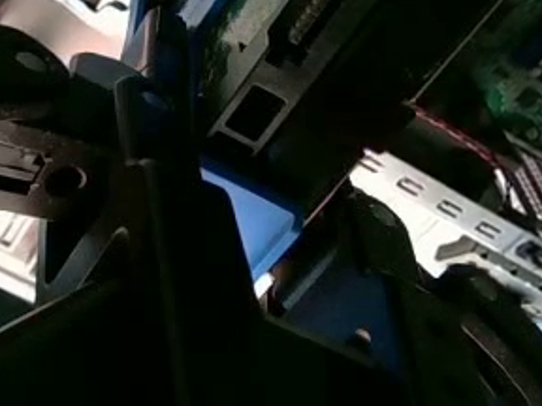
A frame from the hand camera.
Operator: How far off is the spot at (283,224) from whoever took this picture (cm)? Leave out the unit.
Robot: 13
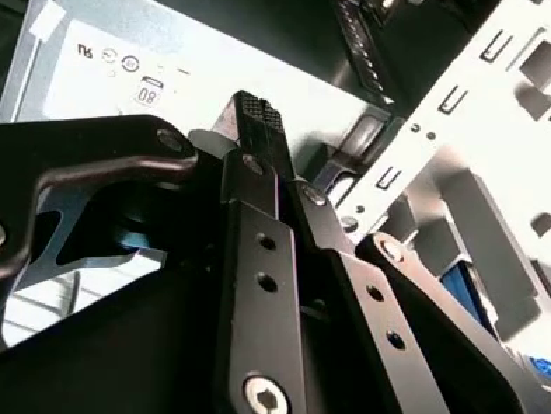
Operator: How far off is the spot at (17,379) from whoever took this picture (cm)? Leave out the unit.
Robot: 6
